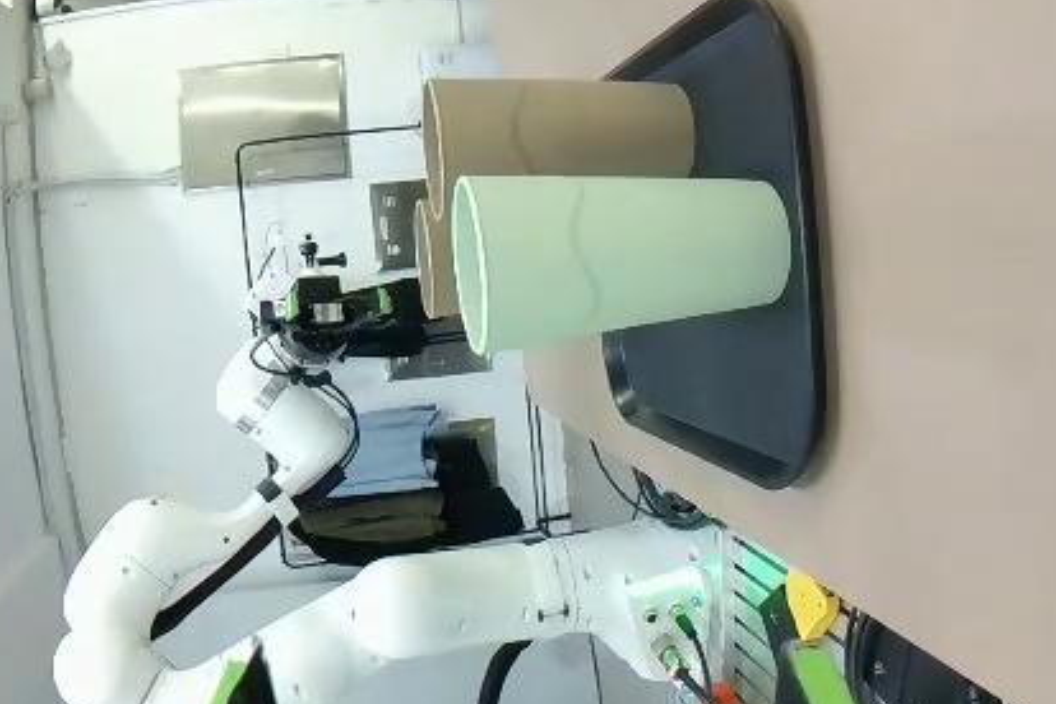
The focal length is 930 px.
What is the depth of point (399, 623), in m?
0.88
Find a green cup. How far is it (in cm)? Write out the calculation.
Position in the image: (618, 264)
Edges: (621, 177), (621, 327)
Size in pixels = 327 - 177 = 150 px
Physical size ~ 7.2 cm
Depth = focal length * physical size / size in pixels = 930 * 7.2 / 150 = 44.6 cm
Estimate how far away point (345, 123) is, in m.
4.11
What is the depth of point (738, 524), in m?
0.56
